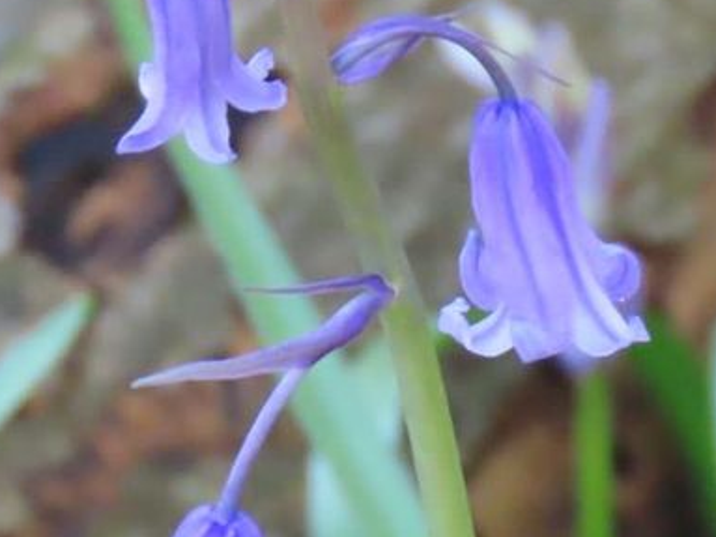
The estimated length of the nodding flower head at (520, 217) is two centimetres.
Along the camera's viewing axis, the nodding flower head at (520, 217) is sixteen centimetres out.
